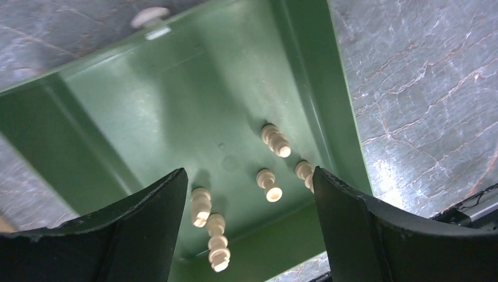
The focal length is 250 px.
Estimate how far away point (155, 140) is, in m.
0.201
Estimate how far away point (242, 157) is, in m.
0.223
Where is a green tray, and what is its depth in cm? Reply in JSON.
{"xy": [163, 104], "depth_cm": 19.3}
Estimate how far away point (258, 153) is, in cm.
22.5
